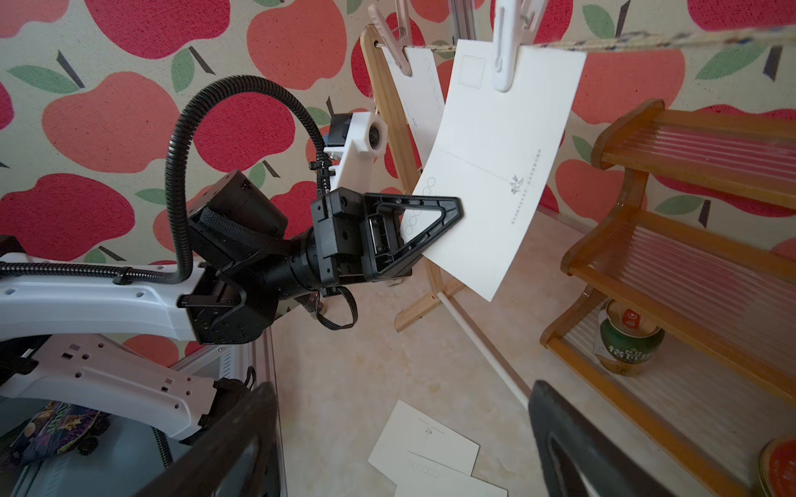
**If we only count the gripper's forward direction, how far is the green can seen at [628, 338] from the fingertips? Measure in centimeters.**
18.6

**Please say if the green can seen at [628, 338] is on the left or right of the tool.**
right

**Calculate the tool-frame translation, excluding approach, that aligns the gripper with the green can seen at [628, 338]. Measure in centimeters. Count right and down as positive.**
[26.9, 15.8]

